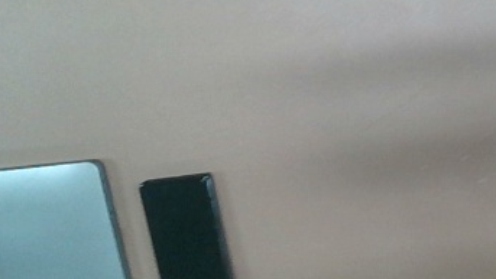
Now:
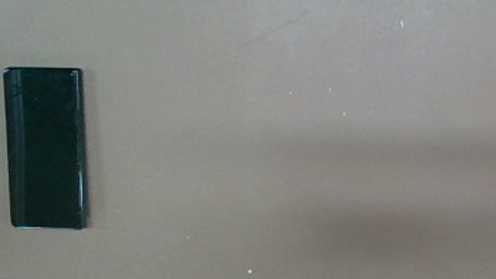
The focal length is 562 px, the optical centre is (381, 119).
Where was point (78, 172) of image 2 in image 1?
[226, 272]
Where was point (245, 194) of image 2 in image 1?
[391, 271]
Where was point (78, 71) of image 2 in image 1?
[209, 175]
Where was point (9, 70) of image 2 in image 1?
[144, 184]
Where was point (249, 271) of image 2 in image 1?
out of view
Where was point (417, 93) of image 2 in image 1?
out of view
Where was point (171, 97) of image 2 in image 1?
[304, 188]
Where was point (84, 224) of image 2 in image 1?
out of view
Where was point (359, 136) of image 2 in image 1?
out of view
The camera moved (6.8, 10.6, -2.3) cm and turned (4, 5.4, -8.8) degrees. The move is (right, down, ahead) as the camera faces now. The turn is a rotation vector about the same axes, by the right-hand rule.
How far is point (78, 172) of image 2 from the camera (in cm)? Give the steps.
In image 1: (226, 272)
Lens distortion: small
Without the rotation = (226, 272) rotated by (-4, -5.4, 8.8) degrees = (137, 289)
Parallax in y = 289 - 172 = 117 px
Pixels from centre = 289 - 119 = 170 px
Depth = (focal length * move down - pixels from centre * move ahead) / parallax = (562 * 10.6 - 170 * (-2.3)) / 117 = (5957.2 - (-391)) / 117 = 6348.2 / 117 = 54.3 cm
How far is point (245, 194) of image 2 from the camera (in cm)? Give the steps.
In image 1: (391, 271)
Lens distortion: small
Without the rotation = (391, 271) rotated by (-4, -5.4, 8.8) degrees = (311, 310)
Parallax in y = 310 - 194 = 116 px
Pixels from centre = 310 - 119 = 191 px
Depth = (focal length * move down - pixels from centre * move ahead) / parallax = (562 * 10.6 - 191 * (-2.3)) / 116 = (5957.2 - (-439.3)) / 116 = 6396.5 / 116 = 55.1 cm
